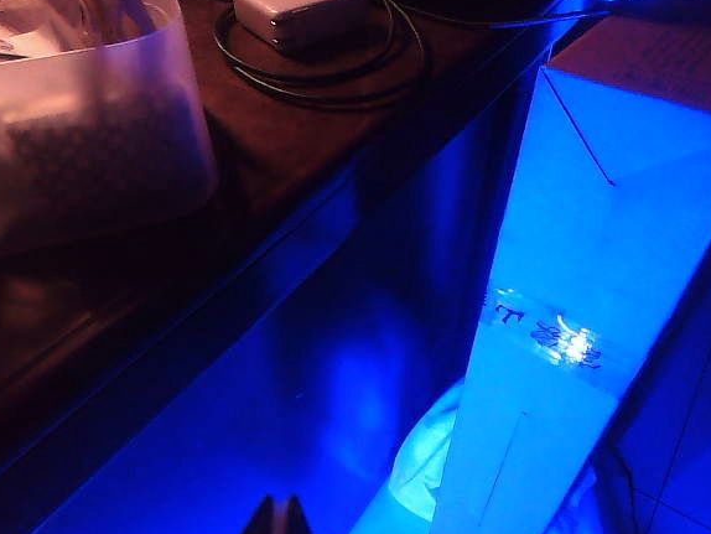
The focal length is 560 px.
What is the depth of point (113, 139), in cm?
23.8
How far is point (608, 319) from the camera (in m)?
0.373
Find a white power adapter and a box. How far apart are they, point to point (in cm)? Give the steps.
White power adapter: pixel (291, 21), depth ≈ 40.0 cm
Box: pixel (613, 217), depth ≈ 33.2 cm
Gap across the image ≈ 24.3 cm
Depth gap = 40.0 - 33.2 = 6.8 cm
Straight-line distance = sqrt(gap across the image^2 + depth gap^2) = sqrt(24.3^2 + 6.8^2) = 25.2 cm
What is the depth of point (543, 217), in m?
0.362
